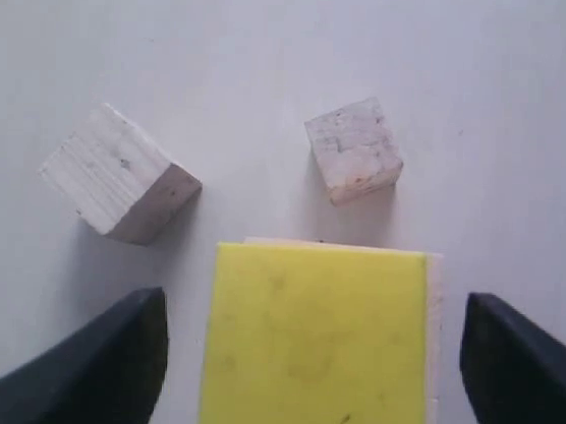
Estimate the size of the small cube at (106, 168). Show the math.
Real size ≈ 6.5 cm
Endpoints: (71, 136), (165, 222)
Apparent size = sqrt((165 - 71)^2 + (222 - 136)^2) = 127 px
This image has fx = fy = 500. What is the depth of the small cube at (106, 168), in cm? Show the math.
Distance = focal length * real size / apparent size = 500 * 6.5 / 127 = 25.6 cm
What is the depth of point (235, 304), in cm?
13.8
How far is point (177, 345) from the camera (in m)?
0.28
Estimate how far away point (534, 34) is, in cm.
29.5
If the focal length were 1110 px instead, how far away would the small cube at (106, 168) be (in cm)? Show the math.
Distance = focal length * real size / apparent size = 1110 * 6.5 / 127 = 56.8 cm
